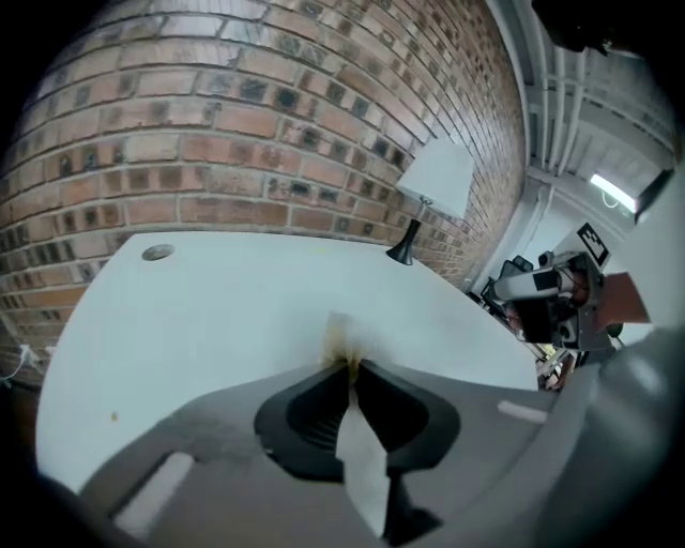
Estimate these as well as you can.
<question>Could you estimate how much farther the counter near (214, 310) is from the camera than the tissue near (343, 333)?
A: 11 cm B: 21 cm C: 3 cm D: 6 cm</question>
<answer>C</answer>
<question>in the picture how much farther away the spot at (434, 184) is than the spot at (232, 274)
A: 4 cm B: 7 cm C: 13 cm</question>
<answer>C</answer>
<question>Quick sanity check: the spot at (455, 164) more than 19 cm out from the camera?
A: Yes B: No</question>
<answer>A</answer>
<question>The lamp near (435, 187): less than 20 cm from camera?
A: No B: Yes</question>
<answer>A</answer>
